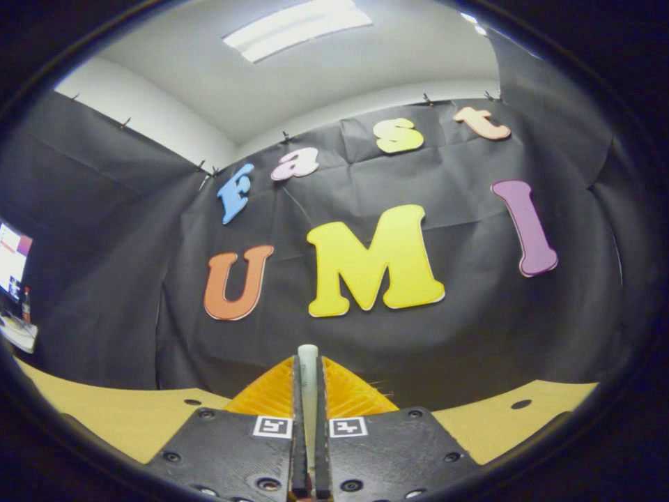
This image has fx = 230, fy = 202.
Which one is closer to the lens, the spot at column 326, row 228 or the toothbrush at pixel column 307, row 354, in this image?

The toothbrush at pixel column 307, row 354 is the nearer one.

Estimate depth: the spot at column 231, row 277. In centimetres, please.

Roughly 78.9 cm.

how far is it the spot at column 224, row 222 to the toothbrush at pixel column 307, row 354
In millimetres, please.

About 1024 mm.

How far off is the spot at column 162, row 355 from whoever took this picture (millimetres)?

About 725 mm.

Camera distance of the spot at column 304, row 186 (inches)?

Estimated at 34.4 in.

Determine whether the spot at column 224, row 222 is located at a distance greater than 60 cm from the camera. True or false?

True

